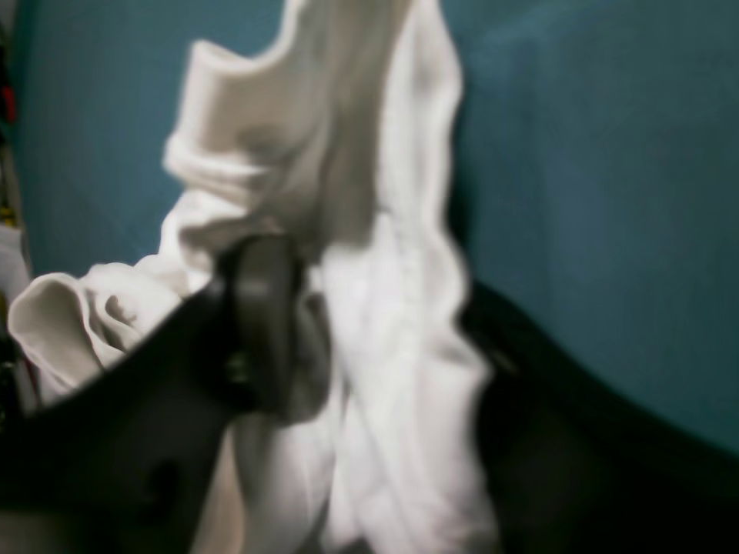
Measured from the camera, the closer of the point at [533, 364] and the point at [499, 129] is the point at [533, 364].
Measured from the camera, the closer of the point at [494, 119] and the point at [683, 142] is the point at [683, 142].
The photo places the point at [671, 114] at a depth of 7 cm.
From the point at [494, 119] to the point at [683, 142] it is 4 cm.
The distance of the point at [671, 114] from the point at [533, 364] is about 5 cm.
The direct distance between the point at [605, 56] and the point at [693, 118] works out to 2 cm.
